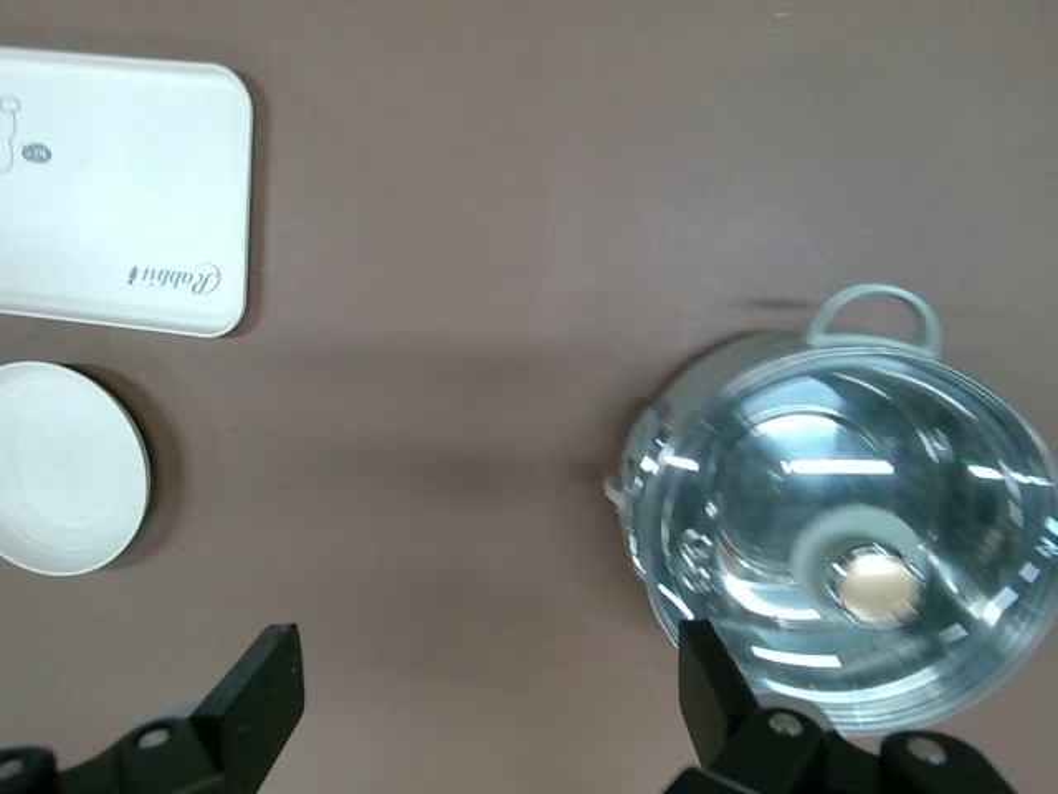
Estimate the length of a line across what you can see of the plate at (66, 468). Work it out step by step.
Physical span: about 18.8 cm
Edges: (75, 371), (75, 574)
Span in the image = 574 - 371 = 203 px
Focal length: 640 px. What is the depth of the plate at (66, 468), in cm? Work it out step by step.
Distance from the camera = focal length * physical span / span in the image = 640 * 18.8 / 203 = 59.3 cm
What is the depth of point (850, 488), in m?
0.468
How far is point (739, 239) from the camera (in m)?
0.484
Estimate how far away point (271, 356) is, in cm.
54.9
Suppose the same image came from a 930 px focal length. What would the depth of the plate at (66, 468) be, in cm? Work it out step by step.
Distance from the camera = focal length * physical span / span in the image = 930 * 18.8 / 203 = 86.1 cm
